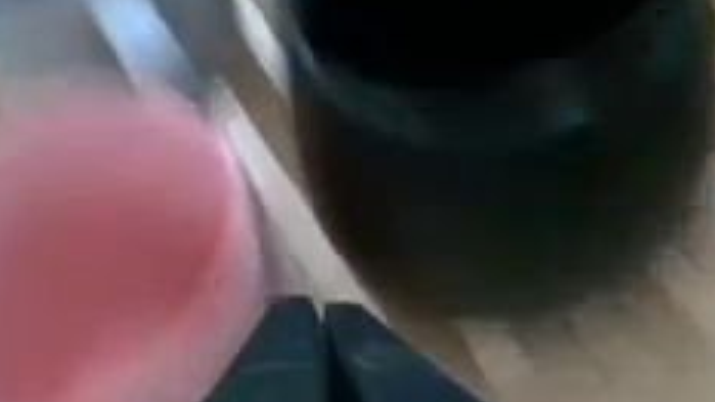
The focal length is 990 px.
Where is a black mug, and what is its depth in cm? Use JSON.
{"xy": [504, 19], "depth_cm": 27.1}
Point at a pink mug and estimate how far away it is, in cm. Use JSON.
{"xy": [75, 265], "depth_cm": 25.6}
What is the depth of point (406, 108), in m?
0.205
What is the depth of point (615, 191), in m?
0.211
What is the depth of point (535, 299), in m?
0.242
